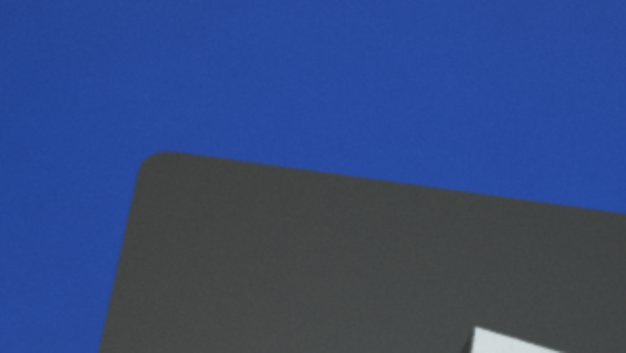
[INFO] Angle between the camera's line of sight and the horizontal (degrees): 44
